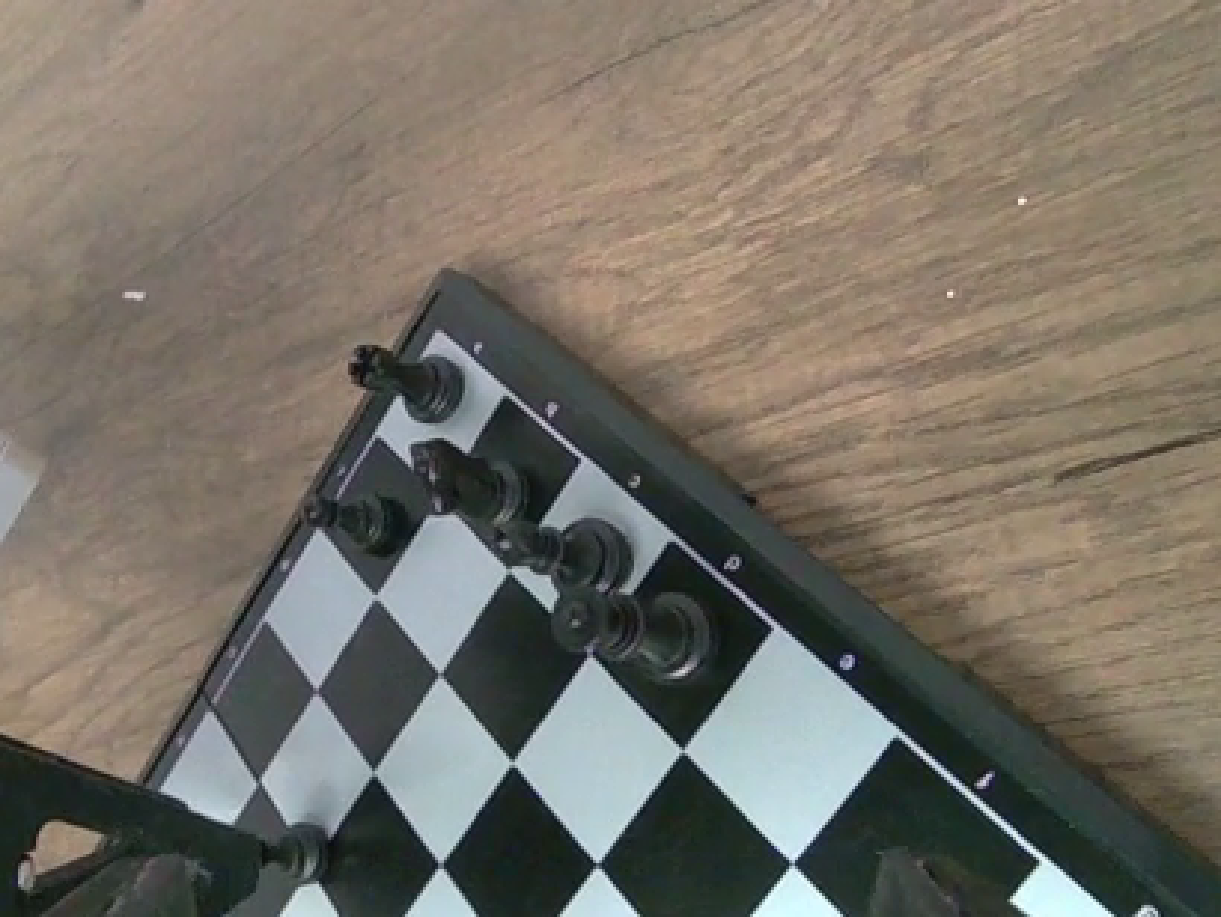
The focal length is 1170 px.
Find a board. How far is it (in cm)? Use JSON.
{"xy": [528, 802], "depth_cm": 25.9}
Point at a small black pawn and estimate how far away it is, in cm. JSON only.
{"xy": [430, 385], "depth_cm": 29.1}
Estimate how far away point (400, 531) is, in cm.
30.2
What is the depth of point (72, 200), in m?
0.492
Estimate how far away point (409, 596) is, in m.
0.295
